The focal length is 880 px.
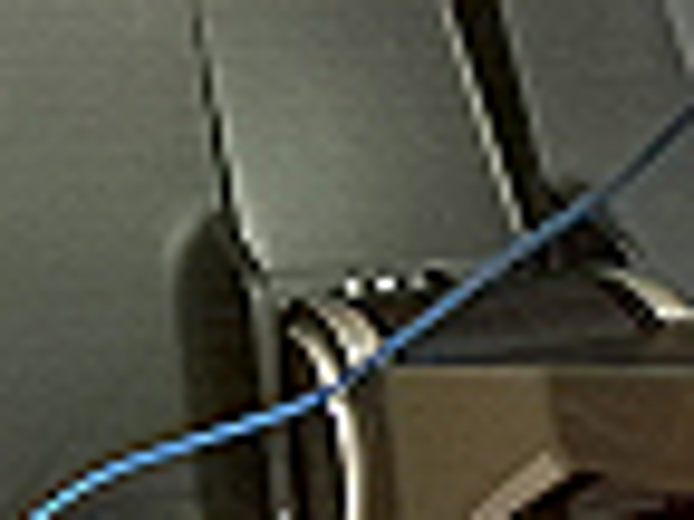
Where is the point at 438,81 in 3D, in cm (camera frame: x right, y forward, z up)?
(5.5, 54.7, 11.1)

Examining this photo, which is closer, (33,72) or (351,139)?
(33,72)

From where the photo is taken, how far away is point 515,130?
53.4 cm

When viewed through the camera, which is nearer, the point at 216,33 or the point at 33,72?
the point at 33,72

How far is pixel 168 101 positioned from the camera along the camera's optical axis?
433mm

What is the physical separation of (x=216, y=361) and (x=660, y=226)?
0.964ft

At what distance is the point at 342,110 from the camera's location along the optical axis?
0.512 m

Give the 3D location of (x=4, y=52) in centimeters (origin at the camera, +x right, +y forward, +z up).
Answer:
(-16.8, 40.6, 10.2)

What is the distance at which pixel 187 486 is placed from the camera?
38.7 cm

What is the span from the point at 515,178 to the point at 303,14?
0.160 m

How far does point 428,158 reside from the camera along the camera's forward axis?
52.8 cm

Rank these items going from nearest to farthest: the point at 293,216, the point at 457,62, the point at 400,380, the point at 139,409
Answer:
the point at 400,380 < the point at 139,409 < the point at 293,216 < the point at 457,62

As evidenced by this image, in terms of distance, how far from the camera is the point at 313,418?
350mm

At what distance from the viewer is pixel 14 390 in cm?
37.7

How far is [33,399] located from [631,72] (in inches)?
16.14

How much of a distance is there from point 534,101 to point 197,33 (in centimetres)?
20.7

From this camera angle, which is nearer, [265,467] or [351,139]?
[265,467]

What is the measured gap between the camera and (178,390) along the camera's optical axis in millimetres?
399

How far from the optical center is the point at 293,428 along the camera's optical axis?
1.187 feet

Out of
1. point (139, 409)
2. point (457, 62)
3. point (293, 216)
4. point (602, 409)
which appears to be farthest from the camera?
point (457, 62)

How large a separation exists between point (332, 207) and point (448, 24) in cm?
16.0

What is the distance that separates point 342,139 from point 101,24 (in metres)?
0.153

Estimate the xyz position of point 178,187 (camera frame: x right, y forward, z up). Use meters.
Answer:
(-0.084, 0.424, 0.036)
